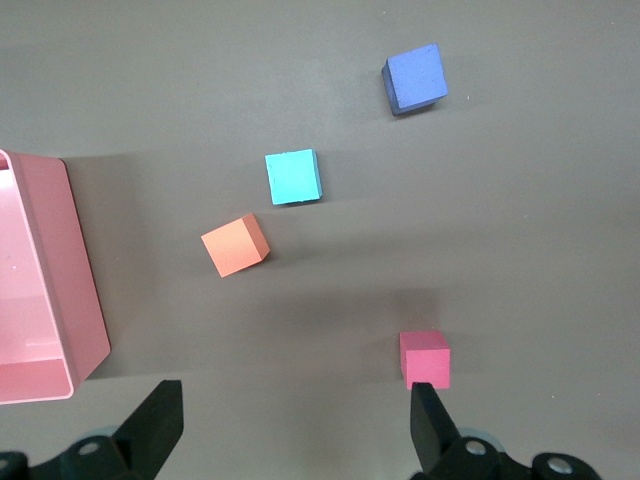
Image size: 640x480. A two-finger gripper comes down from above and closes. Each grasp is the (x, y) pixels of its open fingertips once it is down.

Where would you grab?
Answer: [[222, 213], [252, 272]]

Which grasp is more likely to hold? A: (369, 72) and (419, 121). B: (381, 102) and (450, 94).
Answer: B

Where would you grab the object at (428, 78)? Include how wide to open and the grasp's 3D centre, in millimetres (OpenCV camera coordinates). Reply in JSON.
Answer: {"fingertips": [[381, 94], [445, 69]], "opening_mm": 81, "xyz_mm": [109, -196, 466]}

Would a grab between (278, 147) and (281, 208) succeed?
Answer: Yes

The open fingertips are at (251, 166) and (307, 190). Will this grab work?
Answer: No

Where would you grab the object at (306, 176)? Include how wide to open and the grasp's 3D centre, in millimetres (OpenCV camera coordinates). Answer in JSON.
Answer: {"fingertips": [[265, 180], [325, 172]], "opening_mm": 77, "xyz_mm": [-35, -87, 495]}

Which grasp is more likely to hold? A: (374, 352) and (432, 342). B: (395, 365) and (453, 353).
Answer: B

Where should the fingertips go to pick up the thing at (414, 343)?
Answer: [[397, 368], [453, 347]]

